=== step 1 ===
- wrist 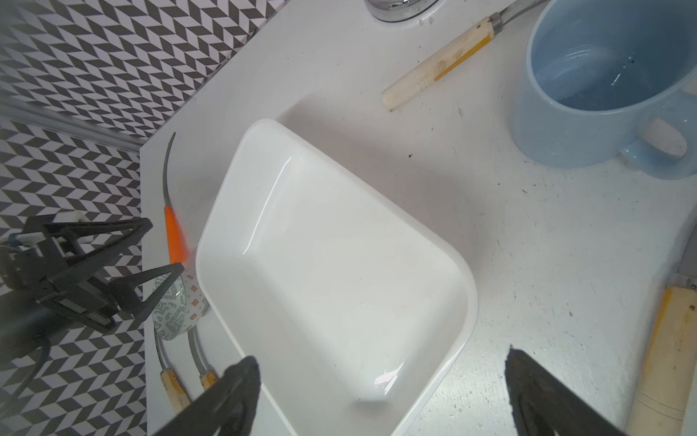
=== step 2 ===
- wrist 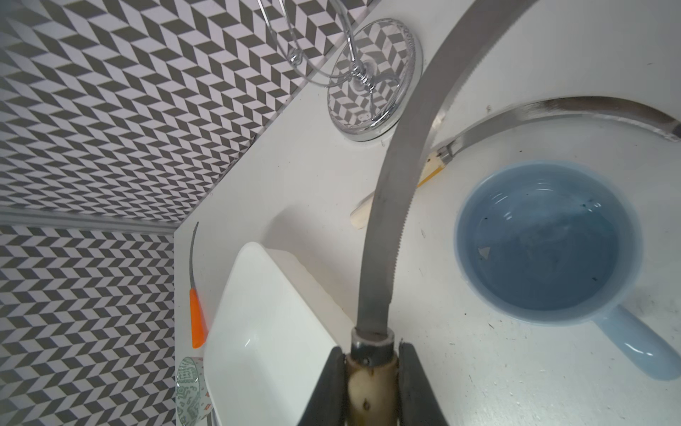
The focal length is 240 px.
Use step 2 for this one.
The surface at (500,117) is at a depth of 0.212 m.
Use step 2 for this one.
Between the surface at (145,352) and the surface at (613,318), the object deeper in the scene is the surface at (145,352).
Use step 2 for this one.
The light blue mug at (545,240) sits 0.187 m from the camera.
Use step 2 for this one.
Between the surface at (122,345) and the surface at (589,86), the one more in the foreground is the surface at (589,86).
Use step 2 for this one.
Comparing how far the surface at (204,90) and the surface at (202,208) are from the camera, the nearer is the surface at (204,90).
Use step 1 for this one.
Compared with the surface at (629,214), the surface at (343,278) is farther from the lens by 0.114 m.
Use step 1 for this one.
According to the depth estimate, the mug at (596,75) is 0.203 m from the camera.
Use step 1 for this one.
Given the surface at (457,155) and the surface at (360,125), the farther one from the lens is the surface at (360,125).
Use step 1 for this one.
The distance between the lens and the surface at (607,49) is 0.192 m.
